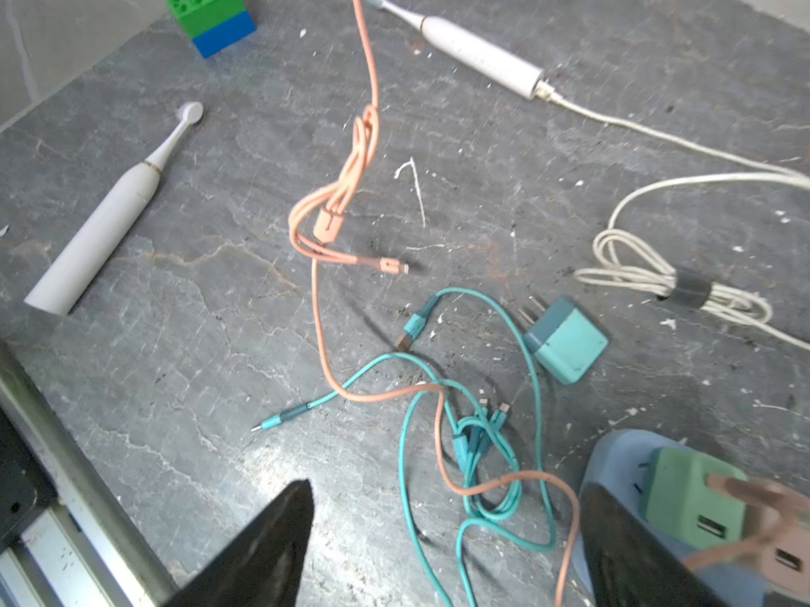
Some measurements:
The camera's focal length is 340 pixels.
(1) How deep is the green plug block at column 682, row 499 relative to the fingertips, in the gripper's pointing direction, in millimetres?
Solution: 46 mm
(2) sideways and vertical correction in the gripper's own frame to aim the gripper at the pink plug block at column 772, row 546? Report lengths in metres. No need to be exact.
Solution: 0.15 m to the right, then 0.07 m down
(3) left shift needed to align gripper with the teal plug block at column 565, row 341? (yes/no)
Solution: No
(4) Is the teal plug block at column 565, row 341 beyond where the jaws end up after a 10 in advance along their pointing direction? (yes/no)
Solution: No
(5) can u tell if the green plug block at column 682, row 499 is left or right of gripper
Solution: Right
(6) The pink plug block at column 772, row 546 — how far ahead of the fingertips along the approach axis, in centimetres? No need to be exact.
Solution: 3 cm
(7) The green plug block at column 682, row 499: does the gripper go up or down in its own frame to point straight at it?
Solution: Down
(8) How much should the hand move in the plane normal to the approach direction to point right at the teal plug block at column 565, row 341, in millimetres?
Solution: 78 mm to the right, then 39 mm down
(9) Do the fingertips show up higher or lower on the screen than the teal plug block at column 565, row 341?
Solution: Lower
